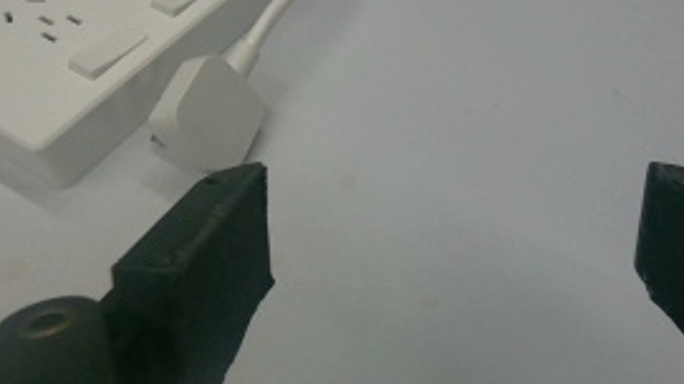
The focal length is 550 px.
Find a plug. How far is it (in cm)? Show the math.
Location: (205, 120)
Edges: (183, 165), (231, 68)
Apparent size = sqrt((231 - 183)^2 + (165 - 68)^2) = 108 px
Physical size ≈ 4.1 cm
Depth = focal length * physical size / apparent size = 550 * 4.1 / 108 = 20.9 cm
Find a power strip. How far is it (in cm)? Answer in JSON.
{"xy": [36, 74], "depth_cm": 21.1}
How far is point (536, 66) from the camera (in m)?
0.268
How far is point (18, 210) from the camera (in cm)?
20.3
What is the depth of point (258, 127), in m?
0.223
